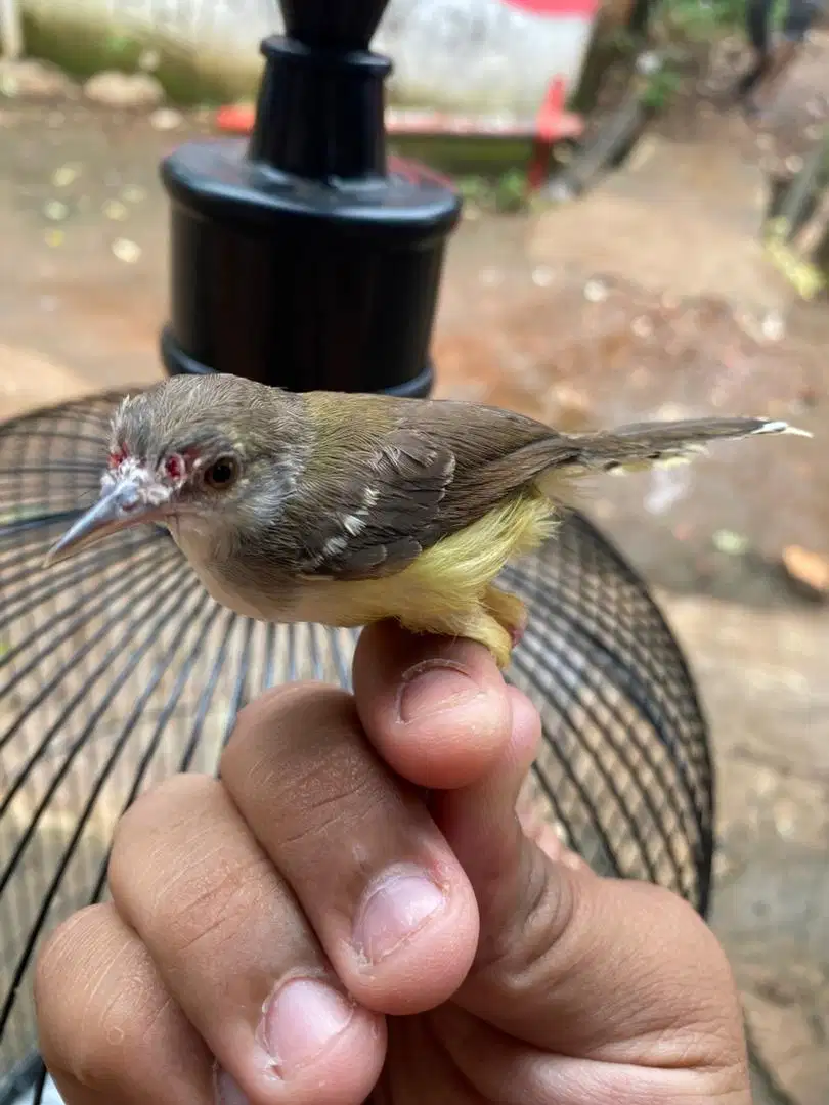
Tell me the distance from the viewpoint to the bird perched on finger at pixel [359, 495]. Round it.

~19 cm

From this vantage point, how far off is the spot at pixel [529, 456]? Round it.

~21 cm

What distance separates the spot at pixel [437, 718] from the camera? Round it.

~18 cm

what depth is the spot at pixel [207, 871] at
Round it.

~19 cm

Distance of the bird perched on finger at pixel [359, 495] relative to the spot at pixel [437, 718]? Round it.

~3 cm

